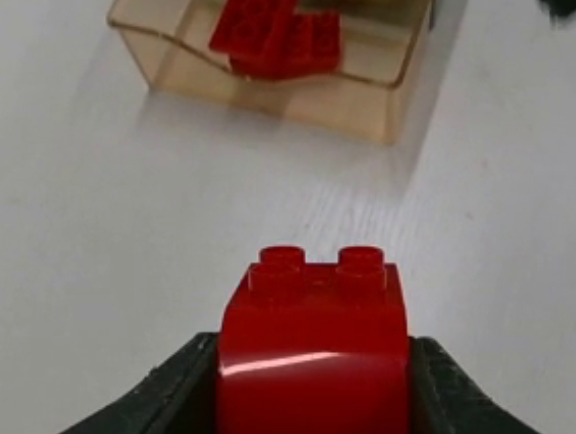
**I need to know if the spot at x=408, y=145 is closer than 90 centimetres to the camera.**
yes

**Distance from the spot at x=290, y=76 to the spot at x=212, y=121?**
6.0 centimetres

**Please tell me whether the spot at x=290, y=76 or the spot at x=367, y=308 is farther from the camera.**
the spot at x=290, y=76

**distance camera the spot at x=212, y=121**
46.6 centimetres

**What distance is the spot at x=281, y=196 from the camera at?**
44.1 centimetres

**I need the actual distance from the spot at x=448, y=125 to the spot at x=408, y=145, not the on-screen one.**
2.6 centimetres

